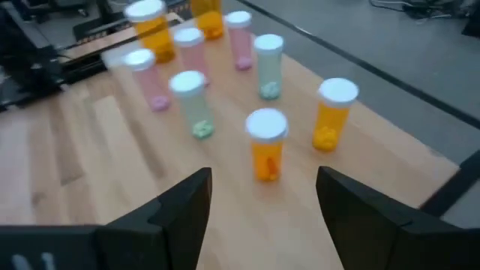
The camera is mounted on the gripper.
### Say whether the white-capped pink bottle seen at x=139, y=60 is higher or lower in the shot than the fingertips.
higher

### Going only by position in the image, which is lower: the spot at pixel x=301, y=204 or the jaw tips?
the spot at pixel x=301, y=204

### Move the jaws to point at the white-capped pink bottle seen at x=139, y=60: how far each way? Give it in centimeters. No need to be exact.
left 11 cm and up 4 cm

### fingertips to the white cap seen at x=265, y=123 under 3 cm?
no

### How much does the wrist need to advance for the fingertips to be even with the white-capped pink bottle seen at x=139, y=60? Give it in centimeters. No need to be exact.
13 cm

